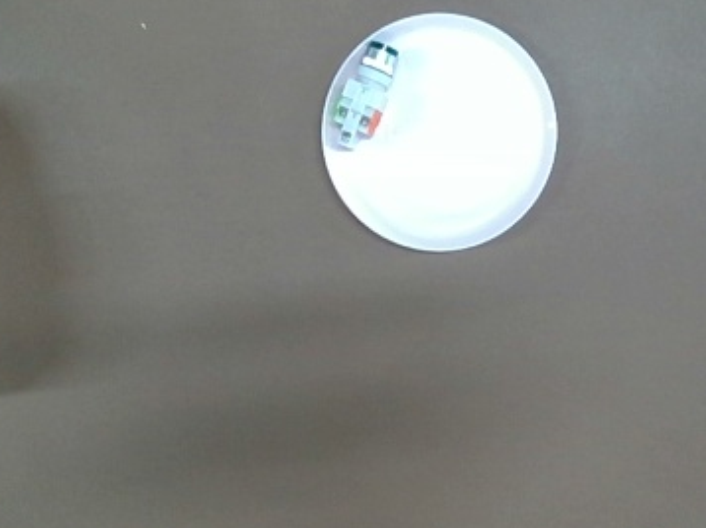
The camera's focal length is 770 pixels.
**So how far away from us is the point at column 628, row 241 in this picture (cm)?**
59.9 centimeters.

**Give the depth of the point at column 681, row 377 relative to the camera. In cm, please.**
Roughly 60.6 centimeters from the viewpoint.

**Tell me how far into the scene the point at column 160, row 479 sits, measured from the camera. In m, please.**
The depth is 0.680 meters.

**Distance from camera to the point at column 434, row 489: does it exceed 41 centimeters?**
Yes.

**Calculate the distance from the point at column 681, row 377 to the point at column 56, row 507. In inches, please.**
Around 21.7 inches.

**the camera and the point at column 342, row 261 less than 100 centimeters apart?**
Yes.

